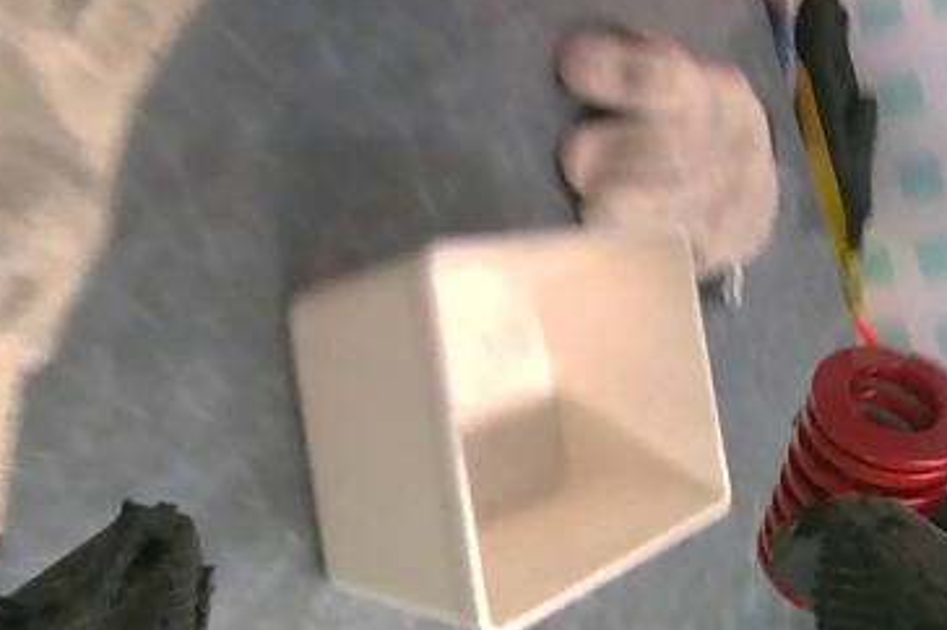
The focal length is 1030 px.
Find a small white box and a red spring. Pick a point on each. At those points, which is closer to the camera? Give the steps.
Small white box: pixel (511, 402), depth ~ 40.8 cm
Red spring: pixel (885, 428), depth ~ 19.1 cm
Comparison: 19.1 < 40.8
Closer to the camera: red spring
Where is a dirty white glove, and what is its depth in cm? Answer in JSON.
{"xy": [685, 144], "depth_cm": 49.2}
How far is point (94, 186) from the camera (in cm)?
27.3
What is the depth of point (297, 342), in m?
0.33
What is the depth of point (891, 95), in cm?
74.1
